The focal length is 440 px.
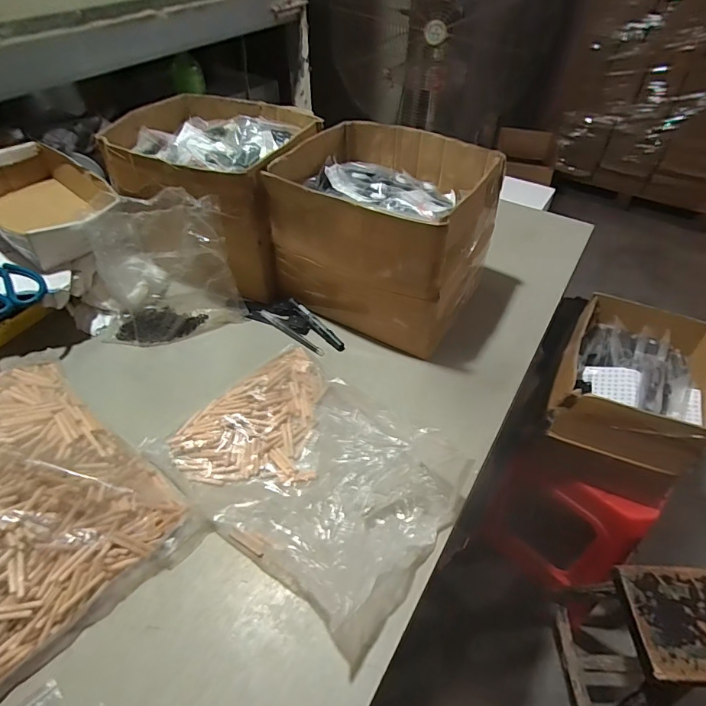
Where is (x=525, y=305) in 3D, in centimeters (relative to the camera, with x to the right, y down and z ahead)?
(31.6, -8.8, 81.5)

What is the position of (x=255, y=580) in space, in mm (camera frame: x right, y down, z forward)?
(-109, 255, 499)

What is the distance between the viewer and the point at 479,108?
2488 millimetres

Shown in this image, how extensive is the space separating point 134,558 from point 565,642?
0.990 meters

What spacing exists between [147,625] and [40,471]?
8.22 inches

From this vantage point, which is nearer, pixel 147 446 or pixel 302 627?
pixel 302 627

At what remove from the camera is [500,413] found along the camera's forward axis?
0.657 metres

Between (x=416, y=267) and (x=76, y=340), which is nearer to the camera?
(x=416, y=267)

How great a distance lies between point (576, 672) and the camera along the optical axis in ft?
3.263

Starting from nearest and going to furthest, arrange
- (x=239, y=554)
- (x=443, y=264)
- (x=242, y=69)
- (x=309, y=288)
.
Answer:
(x=239, y=554) < (x=443, y=264) < (x=309, y=288) < (x=242, y=69)

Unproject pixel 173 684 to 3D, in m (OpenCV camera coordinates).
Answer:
(-0.177, 0.327, 0.439)

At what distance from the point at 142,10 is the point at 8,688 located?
109.6 centimetres

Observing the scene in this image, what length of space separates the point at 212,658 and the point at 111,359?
449 millimetres

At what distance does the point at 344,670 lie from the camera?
443 millimetres

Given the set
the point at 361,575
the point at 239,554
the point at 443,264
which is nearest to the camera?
the point at 361,575

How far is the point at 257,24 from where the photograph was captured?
114.1 cm

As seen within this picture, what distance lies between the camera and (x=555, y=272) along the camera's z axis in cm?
88.3

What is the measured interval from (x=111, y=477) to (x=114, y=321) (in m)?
0.306

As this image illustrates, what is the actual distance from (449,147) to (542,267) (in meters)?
0.320

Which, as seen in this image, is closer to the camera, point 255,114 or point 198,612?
point 198,612

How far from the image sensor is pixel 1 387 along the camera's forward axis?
1.850 feet

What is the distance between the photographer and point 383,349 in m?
0.738

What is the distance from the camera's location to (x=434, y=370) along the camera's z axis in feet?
2.362
